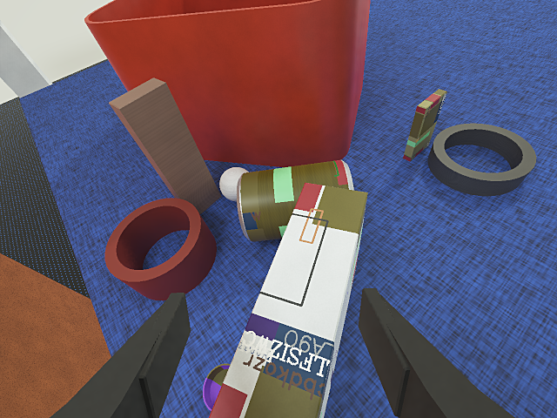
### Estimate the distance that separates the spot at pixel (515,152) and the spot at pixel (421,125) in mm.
113 millimetres.

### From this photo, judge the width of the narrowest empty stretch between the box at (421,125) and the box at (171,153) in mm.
242 millimetres.

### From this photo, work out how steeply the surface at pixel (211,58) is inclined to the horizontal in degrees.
90 degrees.

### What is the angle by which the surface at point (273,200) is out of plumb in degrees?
55 degrees.

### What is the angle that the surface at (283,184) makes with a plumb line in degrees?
79 degrees.

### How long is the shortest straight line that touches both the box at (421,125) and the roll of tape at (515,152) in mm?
8 millimetres.

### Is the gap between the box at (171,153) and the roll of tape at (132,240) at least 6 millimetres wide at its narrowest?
No.

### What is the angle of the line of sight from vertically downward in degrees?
39 degrees.

